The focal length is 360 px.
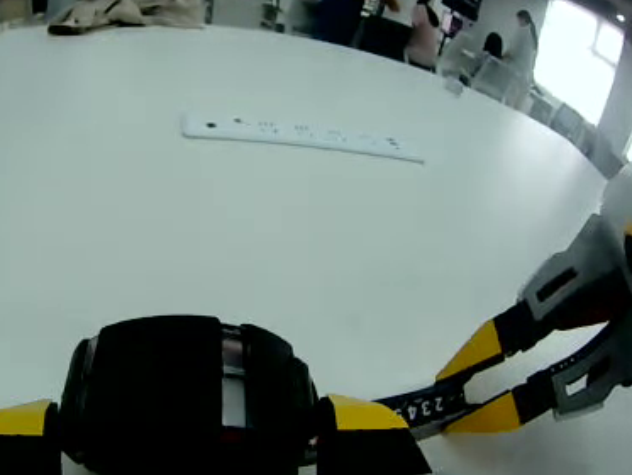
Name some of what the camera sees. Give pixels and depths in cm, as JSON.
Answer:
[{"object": "black tape measure case", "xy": [185, 394], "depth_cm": 7.3}]

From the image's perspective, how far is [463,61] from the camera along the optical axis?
117.44 inches

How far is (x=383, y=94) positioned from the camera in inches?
24.70

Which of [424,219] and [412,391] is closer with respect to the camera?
[412,391]

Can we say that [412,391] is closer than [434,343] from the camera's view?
Yes

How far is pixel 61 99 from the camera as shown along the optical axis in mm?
316

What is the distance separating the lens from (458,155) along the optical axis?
51.3 centimetres

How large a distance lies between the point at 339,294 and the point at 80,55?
0.543m

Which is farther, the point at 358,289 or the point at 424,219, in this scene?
the point at 424,219

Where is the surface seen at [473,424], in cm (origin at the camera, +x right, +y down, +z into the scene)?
(9.9, 10.3, 17.4)

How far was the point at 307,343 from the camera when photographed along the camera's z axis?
0.199 metres

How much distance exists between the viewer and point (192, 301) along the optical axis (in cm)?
19.2

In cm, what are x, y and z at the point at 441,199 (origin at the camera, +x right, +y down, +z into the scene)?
(14.1, -4.0, 38.1)

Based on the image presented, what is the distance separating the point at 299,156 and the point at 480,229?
210 mm

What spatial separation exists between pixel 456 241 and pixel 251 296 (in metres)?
0.215

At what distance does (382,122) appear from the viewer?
497mm

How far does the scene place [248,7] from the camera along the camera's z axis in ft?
8.259

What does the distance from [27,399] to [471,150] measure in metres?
0.638
